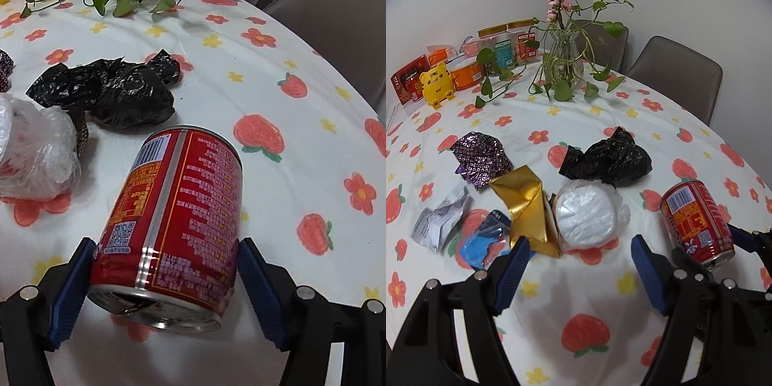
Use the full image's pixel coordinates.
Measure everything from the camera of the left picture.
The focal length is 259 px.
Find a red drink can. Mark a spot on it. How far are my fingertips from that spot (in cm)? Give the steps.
Where the fingertips would meet: pixel (169, 247), depth ≈ 12.9 cm
Red drink can: pixel (180, 209), depth ≈ 9.9 cm
Ahead = object depth - fingertip depth = 9.9 - 12.9 = -3.0 cm
Right of the fingertips ≈ 0.4 cm
Down from the fingertips ≈ -2.4 cm
Distance = sqrt(ahead^2 + right^2 + down^2) = sqrt((-3.0)^2 + 0.4^2 + (-2.4)^2) = 3.9 cm
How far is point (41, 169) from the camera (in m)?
0.15
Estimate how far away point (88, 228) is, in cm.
17.1
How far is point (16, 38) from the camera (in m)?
0.31
